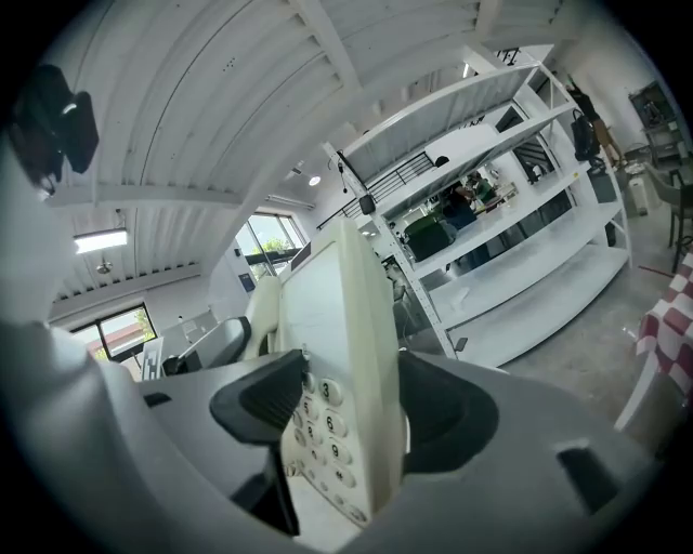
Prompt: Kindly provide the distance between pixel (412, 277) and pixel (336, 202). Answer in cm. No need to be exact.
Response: 598cm

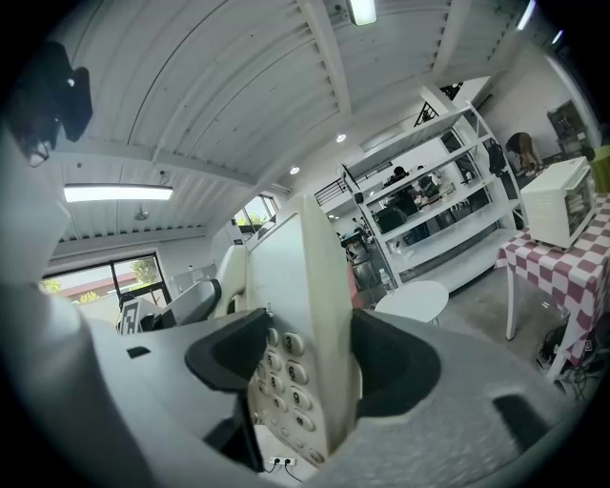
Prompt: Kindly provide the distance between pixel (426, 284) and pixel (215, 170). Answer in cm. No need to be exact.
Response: 268cm

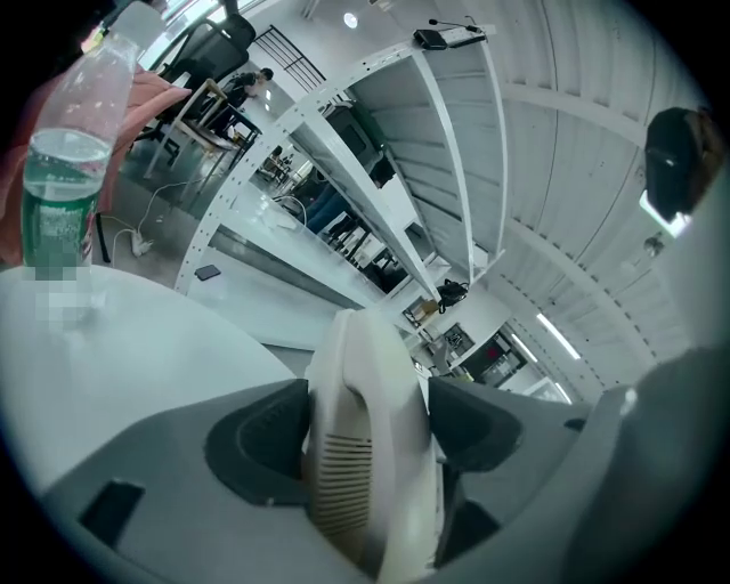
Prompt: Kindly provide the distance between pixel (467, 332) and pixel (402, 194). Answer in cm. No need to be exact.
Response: 307cm

